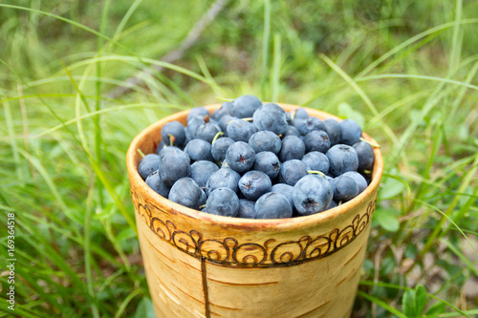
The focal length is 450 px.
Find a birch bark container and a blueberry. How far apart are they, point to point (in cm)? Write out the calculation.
Birch bark container: at (249, 251), depth ≈ 13.9 cm
Blueberry: at (312, 195), depth ≈ 14.1 cm
Gap across the image ≈ 2.6 cm
Depth gap = 14.1 − 13.9 = 0.2 cm
Straight-line distance = √(gap across the image² + depth gap²) = √(2.6² + 0.2²) = 2.6 cm
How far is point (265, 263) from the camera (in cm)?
14.1
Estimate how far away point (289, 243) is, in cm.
13.8
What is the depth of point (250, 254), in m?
0.139
